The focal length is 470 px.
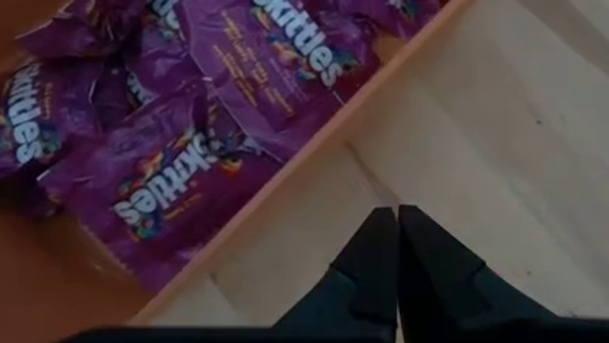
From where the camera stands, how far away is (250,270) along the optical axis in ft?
0.751

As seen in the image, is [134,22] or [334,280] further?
[134,22]

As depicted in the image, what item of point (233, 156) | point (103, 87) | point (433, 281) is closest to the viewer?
point (433, 281)

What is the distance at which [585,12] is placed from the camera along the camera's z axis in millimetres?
228

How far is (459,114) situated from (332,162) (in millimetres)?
68

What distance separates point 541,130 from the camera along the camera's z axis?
8.74 inches

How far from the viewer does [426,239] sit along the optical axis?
8.3 cm

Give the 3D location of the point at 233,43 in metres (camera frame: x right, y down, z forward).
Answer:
(-0.031, -0.056, 0.205)

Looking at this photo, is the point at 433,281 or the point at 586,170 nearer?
the point at 433,281

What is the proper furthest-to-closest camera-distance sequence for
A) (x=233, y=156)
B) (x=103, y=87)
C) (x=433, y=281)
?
(x=103, y=87) > (x=233, y=156) > (x=433, y=281)

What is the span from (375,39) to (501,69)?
68 millimetres

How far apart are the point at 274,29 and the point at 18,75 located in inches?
4.91

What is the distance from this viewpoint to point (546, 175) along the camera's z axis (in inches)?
8.60

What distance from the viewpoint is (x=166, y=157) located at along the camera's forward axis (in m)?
0.204

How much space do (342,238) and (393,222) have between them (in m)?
0.136

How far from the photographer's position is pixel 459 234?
0.720ft

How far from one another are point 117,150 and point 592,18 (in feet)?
0.787

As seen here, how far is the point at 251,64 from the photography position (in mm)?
204

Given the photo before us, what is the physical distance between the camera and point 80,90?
0.219 m

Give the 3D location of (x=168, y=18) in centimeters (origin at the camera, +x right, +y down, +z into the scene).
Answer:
(-6.5, -7.4, 22.5)

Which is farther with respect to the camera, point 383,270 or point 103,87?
point 103,87

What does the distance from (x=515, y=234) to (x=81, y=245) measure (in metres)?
0.206

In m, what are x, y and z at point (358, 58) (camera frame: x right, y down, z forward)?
(0.025, -0.051, 0.206)
